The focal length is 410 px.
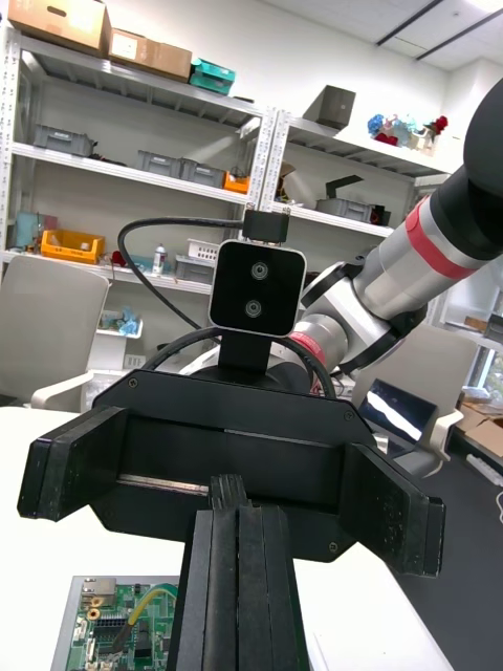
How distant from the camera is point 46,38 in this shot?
7.074 ft

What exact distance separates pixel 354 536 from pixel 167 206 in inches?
114.94

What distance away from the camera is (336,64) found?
9.913 feet

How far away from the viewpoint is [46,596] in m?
0.484

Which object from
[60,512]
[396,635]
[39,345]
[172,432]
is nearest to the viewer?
[60,512]

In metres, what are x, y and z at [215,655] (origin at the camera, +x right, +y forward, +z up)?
(-0.006, 0.070, -0.056)

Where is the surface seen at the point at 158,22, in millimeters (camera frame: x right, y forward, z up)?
(-588, 2680, 2056)

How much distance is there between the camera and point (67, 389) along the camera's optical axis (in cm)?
112.9

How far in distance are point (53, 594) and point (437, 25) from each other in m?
3.667

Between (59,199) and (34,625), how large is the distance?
8.989 ft

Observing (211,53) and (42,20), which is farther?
(211,53)

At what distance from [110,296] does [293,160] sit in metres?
1.656

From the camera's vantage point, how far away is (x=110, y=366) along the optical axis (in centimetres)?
262.8

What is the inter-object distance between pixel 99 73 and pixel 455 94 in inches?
104.80

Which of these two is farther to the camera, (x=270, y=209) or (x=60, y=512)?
(x=270, y=209)

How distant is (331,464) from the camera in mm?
169

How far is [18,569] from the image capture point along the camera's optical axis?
0.510 m

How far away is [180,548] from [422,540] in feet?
1.883

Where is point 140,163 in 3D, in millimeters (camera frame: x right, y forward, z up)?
(-629, 2408, 1007)

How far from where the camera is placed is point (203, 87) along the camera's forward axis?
7.969 feet

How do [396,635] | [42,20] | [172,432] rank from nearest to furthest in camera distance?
[172,432] → [396,635] → [42,20]

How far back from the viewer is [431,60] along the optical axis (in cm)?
315.8

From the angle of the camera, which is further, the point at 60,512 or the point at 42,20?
the point at 42,20
